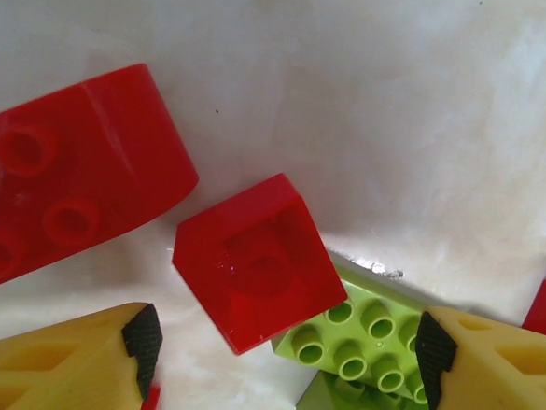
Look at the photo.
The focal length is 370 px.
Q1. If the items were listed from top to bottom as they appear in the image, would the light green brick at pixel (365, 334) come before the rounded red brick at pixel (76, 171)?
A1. No

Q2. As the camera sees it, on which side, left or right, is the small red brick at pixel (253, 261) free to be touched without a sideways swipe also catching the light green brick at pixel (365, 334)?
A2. Left

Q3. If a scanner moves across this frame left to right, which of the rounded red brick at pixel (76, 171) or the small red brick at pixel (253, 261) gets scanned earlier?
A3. The rounded red brick

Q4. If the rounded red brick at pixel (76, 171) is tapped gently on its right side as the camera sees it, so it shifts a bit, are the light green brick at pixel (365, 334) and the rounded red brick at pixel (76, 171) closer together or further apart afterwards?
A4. Further apart

